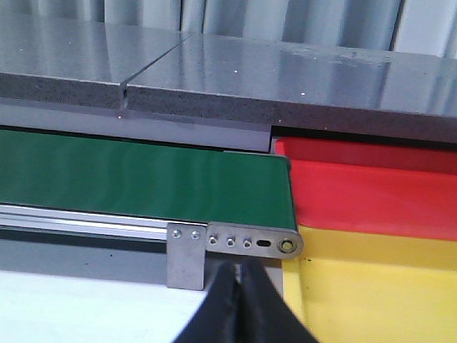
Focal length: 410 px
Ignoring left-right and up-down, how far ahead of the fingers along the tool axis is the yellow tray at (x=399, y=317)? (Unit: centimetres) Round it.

19 centimetres

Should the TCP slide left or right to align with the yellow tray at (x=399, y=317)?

right

